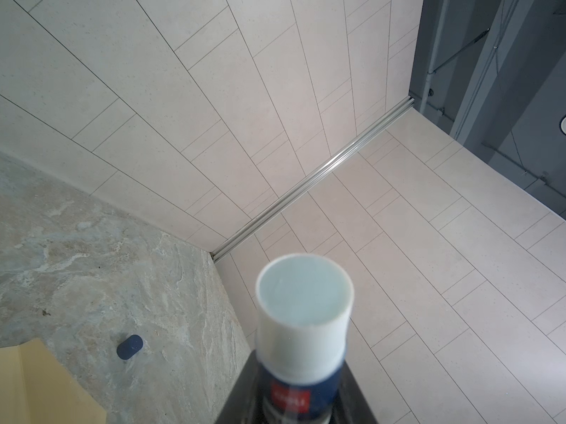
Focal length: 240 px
Input: closer one? point [37, 21] / point [252, 162]
Output: Point [37, 21]
Input: Compare the depth of point [321, 150] and point [340, 37]; which is closer to the camera?
Output: Point [340, 37]
Input: is point [427, 182] behind point [543, 407] depth-wise
(yes/no)
Output: Yes
Input: From this vantage point, how far off is point [253, 310], in centimeters? No need to be exact.
Output: 82 cm
